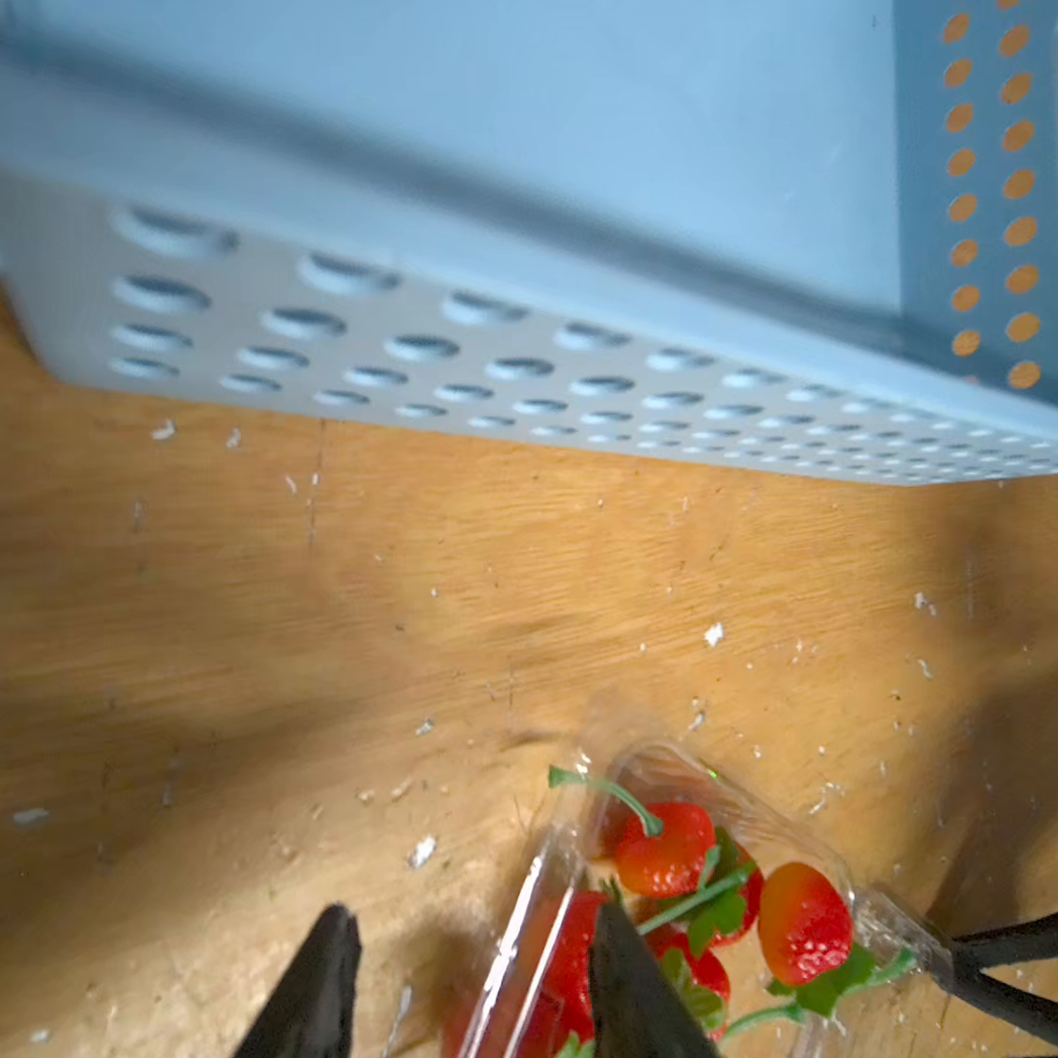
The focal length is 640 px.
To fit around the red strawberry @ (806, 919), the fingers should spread 0.025 meters.
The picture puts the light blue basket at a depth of 0.167 meters.
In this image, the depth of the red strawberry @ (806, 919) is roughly 0.173 meters.
